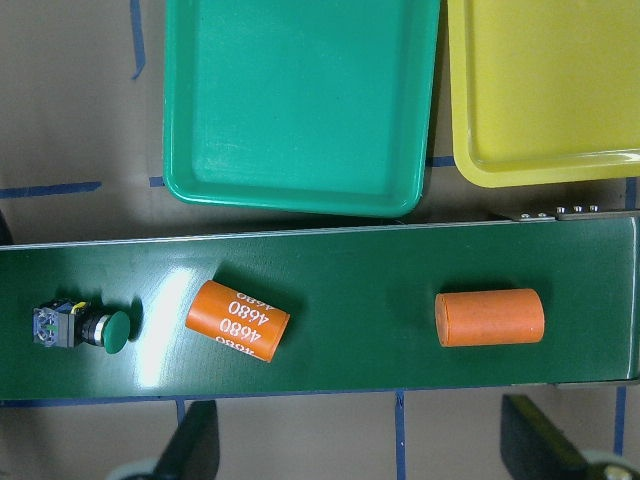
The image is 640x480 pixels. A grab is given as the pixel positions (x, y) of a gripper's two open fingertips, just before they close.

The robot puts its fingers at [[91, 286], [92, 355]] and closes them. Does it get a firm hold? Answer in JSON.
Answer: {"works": true}

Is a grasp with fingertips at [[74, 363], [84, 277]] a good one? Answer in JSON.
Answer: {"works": true}

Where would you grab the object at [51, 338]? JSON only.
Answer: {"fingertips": [[82, 351], [86, 291]]}

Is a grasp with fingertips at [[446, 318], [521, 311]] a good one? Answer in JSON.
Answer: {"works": false, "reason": "too_narrow"}

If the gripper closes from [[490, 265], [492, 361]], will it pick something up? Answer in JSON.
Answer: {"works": true}

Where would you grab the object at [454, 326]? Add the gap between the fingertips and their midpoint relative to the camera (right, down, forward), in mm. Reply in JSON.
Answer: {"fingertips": [[482, 278], [485, 350]], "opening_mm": 65, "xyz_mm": [139, 69, 407]}

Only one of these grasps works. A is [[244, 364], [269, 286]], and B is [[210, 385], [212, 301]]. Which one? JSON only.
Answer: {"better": "A", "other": "finger_hits_object"}

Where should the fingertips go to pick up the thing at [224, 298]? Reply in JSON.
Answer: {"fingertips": [[226, 349], [252, 285]]}

